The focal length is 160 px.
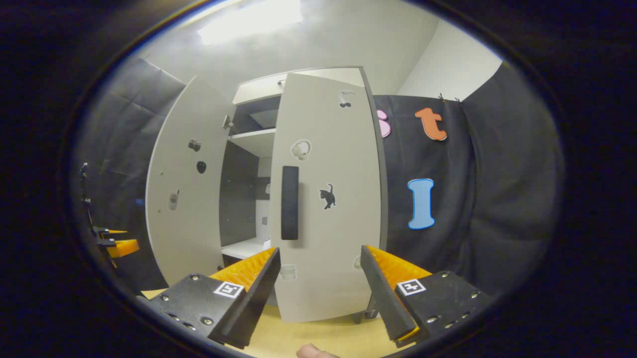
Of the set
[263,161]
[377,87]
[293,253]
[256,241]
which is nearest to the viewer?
[293,253]

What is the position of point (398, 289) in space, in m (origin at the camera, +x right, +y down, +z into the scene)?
(0.045, 0.068, 0.062)

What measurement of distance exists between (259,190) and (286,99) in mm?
518

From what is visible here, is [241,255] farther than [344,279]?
Yes

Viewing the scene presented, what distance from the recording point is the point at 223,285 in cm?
6.1

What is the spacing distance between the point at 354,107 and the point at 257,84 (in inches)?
16.83

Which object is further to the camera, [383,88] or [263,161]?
[383,88]

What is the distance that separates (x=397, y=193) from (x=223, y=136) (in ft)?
2.87

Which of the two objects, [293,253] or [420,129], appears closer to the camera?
[293,253]

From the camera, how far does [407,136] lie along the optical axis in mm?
815

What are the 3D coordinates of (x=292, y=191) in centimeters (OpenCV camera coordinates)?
(-5.1, 2.0, 30.7)

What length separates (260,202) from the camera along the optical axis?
2.371 feet

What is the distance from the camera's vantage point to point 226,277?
0.08m

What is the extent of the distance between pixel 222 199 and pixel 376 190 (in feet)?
1.60

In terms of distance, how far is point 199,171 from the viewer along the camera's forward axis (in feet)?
1.18

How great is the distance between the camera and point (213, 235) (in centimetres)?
39.8

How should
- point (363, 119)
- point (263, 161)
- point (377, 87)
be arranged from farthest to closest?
point (377, 87) > point (263, 161) > point (363, 119)

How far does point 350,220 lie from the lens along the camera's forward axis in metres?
0.34

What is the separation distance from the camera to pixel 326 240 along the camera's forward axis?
0.32m

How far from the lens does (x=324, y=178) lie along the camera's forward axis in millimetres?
343

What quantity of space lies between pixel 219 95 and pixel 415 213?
1088mm

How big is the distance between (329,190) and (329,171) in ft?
0.15

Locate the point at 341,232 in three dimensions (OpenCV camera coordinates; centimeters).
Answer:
(5.0, 12.5, 33.4)
